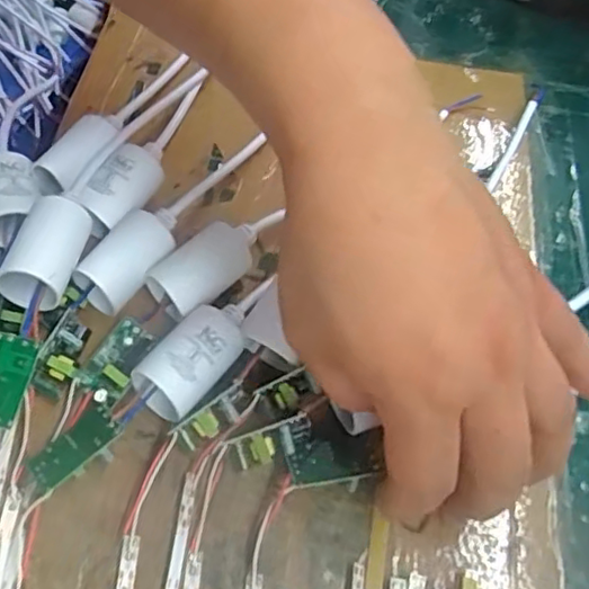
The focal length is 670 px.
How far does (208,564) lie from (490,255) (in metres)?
0.159

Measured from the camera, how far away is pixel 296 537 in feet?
0.916

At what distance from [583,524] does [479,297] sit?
0.458 ft

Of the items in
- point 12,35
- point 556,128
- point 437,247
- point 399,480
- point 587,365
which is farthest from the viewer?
point 12,35

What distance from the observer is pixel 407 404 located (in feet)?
0.687

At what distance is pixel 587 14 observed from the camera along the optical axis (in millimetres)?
431

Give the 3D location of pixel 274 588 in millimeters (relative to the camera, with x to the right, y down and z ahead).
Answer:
(-8, 108, 270)

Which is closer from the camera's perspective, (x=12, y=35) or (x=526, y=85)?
(x=526, y=85)

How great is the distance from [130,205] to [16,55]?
1.726 feet

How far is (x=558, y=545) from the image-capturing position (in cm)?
28.8

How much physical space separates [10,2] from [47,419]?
0.621 m

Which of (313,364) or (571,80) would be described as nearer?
(313,364)

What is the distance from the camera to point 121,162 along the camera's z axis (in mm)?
318

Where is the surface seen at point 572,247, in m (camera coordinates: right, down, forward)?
(0.143, -0.026, 0.355)

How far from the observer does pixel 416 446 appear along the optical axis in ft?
0.717

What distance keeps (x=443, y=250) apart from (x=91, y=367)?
16.5cm

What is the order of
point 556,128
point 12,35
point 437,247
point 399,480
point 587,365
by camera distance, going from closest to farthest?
point 437,247 < point 399,480 < point 587,365 < point 556,128 < point 12,35

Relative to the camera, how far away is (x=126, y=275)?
0.973ft

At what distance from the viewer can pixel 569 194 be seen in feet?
1.221

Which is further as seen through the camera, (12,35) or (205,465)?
(12,35)

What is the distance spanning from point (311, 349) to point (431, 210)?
2.53 inches

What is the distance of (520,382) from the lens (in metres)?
0.224

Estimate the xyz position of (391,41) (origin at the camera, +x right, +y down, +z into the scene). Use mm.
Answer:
(32, -83, 213)
